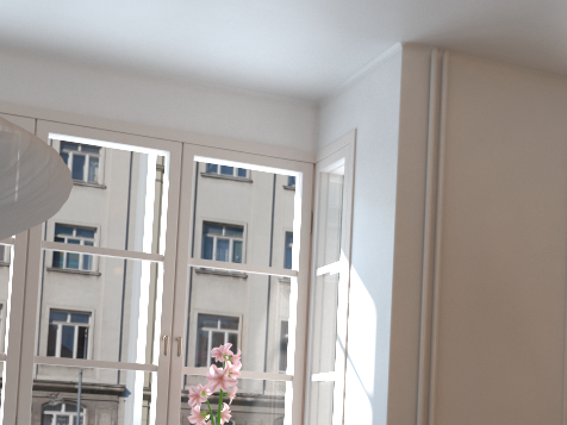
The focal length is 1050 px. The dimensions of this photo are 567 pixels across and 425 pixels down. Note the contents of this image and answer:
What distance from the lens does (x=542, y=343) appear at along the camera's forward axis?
469cm

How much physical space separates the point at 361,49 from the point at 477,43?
1.68 ft

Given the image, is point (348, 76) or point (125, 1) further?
point (348, 76)

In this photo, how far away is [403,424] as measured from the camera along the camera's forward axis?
4370mm

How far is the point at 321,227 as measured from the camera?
18470mm

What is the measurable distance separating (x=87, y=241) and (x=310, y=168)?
54086 millimetres

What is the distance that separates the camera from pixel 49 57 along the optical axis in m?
5.12

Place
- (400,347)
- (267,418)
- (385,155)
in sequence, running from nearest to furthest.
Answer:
(400,347), (385,155), (267,418)

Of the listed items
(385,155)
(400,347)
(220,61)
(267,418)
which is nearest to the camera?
(400,347)

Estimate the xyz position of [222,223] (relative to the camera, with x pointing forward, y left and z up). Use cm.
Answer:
(5647, 321, -61)

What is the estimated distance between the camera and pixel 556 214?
483cm

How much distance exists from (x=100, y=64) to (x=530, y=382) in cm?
250

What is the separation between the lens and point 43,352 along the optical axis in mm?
56987

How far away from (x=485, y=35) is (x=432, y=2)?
385mm

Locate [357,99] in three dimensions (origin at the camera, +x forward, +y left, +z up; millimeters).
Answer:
(5094, -355, 526)

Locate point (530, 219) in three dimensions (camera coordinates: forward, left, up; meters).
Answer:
(4.78, -1.12, -0.03)

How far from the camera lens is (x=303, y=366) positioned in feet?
17.3

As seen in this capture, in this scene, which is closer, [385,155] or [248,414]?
[385,155]

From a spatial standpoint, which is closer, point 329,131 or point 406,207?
point 406,207

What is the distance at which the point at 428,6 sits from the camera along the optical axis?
4317mm

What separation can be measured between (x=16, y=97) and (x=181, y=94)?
2.55 ft

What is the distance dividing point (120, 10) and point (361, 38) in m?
1.01

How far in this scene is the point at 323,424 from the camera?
96.4ft
